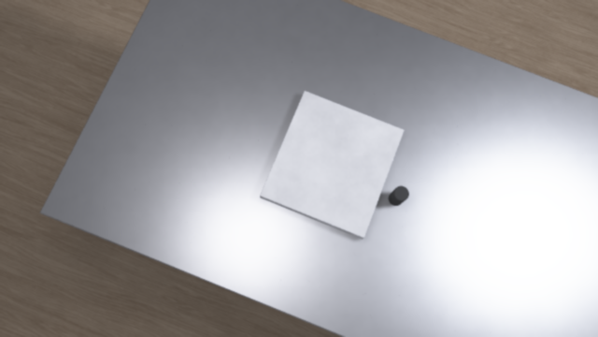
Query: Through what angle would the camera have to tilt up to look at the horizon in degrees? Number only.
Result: 76
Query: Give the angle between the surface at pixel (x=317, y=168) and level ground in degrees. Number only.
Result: 0
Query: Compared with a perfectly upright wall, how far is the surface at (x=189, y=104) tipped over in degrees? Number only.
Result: 90
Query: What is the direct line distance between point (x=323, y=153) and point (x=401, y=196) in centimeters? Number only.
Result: 16.3
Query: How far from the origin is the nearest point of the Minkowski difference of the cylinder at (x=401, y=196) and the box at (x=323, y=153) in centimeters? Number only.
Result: 1.8
